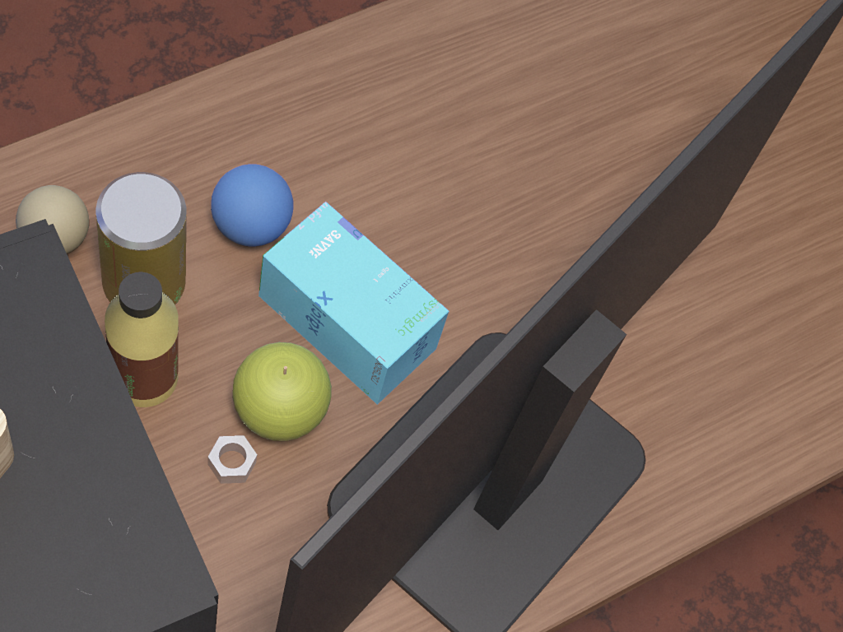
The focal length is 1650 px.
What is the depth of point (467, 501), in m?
1.27
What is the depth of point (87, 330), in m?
1.13
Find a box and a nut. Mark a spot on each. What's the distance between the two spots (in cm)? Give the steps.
Box: pixel (351, 302), depth ≈ 126.1 cm
Nut: pixel (235, 446), depth ≈ 126.4 cm
Offset in the image plane ≈ 14.2 cm
Depth offset = 126.4 - 126.1 = 0.3 cm
Total distance = √(offset in the image plane² + depth offset²) = √(14.2² + 0.3²) = 14.2 cm
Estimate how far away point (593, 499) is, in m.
1.28
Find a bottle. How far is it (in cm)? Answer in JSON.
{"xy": [144, 339], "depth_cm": 117.9}
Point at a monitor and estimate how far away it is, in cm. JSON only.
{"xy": [530, 410], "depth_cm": 108.1}
